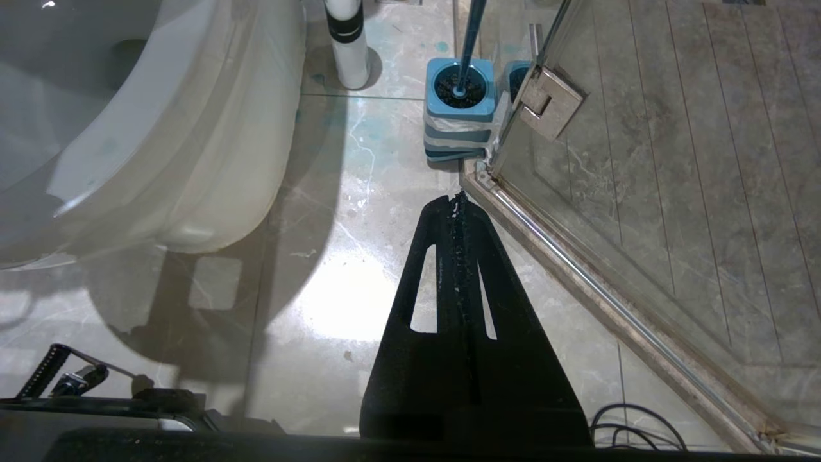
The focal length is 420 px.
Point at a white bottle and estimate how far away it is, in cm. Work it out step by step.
Location: (349, 40)
Endpoints: (332, 45), (365, 41)
Size in pixels = √((365 - 332)² + (45 - 41)²) = 33 px
Real size ≈ 5.5 cm
Depth = focal length · real size / size in pixels = 420 · 5.5 / 33 = 70.0 cm
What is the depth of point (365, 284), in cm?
66.8
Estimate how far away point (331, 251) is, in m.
0.685
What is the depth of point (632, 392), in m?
0.611
